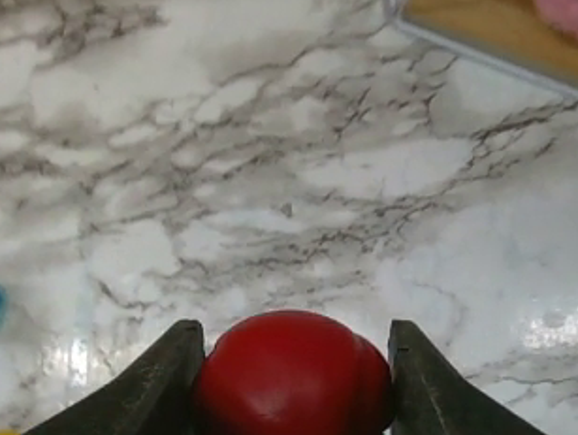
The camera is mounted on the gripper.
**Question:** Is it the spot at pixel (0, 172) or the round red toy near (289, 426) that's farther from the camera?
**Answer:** the spot at pixel (0, 172)

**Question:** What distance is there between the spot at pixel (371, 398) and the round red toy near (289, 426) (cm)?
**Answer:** roughly 1.6 cm

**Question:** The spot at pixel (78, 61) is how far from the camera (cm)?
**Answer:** roughly 37.9 cm

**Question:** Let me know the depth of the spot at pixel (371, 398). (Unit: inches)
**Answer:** roughly 4.7 in

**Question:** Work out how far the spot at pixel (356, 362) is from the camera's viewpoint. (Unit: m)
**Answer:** roughly 0.119 m

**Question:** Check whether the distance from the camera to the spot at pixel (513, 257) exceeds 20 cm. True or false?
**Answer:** true

